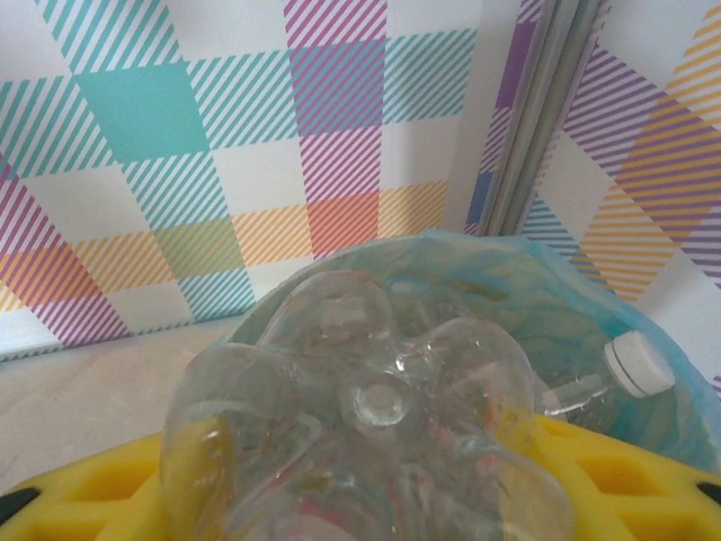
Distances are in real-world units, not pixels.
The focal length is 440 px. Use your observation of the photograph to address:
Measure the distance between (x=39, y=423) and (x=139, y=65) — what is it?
0.420 m

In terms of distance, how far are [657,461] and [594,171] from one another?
16.87 inches

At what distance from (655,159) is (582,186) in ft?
0.301

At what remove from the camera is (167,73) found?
1.200ft

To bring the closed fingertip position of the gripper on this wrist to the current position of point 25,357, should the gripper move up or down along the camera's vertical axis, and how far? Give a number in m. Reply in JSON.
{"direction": "down", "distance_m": 0.077}

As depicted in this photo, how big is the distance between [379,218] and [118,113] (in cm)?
30.5

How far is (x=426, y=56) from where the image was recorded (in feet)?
1.348

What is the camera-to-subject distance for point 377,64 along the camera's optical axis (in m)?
0.405

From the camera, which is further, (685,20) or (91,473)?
(685,20)

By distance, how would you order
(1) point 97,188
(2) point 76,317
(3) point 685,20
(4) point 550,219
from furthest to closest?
(2) point 76,317 → (4) point 550,219 → (1) point 97,188 → (3) point 685,20

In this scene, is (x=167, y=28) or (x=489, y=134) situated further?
(x=489, y=134)

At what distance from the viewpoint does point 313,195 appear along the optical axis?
1.658 ft

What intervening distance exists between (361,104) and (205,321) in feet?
1.232

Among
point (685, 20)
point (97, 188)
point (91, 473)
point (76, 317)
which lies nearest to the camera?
point (91, 473)

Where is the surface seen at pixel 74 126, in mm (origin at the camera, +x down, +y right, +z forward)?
(-126, -243, 380)

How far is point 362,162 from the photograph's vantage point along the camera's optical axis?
1.602 ft

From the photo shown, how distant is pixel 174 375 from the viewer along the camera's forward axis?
1.787 ft

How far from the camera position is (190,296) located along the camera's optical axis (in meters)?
0.584

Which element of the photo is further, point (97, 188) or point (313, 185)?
point (313, 185)

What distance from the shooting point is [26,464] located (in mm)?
479

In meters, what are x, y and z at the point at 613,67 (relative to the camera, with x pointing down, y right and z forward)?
(-0.179, 0.226, 0.384)

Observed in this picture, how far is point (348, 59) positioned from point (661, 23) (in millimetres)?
246

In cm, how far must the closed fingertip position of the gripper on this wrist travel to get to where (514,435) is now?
3.1

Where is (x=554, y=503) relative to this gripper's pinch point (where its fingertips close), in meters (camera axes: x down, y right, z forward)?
(-0.001, 0.028, -0.027)

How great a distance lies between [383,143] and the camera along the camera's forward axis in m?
0.475

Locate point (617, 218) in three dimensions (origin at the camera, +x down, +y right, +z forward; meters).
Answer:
(-0.051, 0.248, 0.414)

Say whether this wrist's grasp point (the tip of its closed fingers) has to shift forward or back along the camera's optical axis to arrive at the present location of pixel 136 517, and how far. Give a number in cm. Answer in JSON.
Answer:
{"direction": "back", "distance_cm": 3.6}
